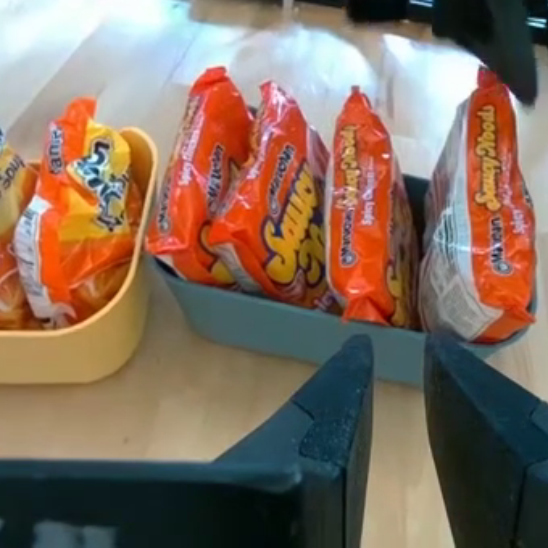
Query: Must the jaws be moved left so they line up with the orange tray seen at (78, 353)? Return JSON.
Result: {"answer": true}
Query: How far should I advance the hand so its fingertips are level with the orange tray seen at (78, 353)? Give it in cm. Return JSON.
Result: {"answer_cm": 12.3}
